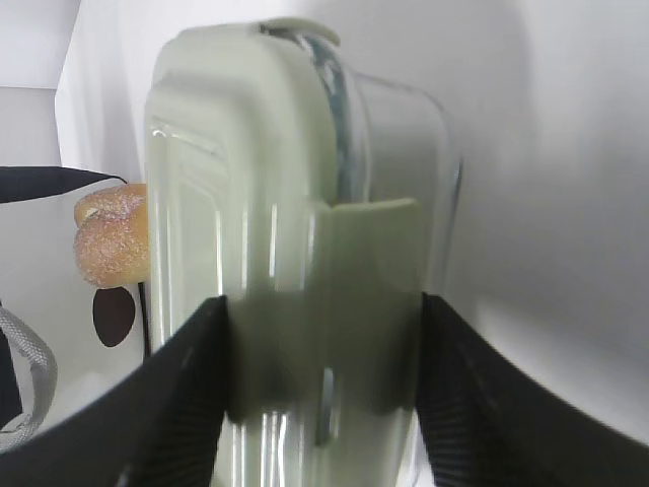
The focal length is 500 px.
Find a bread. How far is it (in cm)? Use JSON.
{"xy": [112, 240], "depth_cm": 29.8}
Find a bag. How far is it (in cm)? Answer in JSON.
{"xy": [73, 337], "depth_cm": 39.6}
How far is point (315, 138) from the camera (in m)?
0.086
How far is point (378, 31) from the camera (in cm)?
15.2
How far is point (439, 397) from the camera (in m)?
0.097
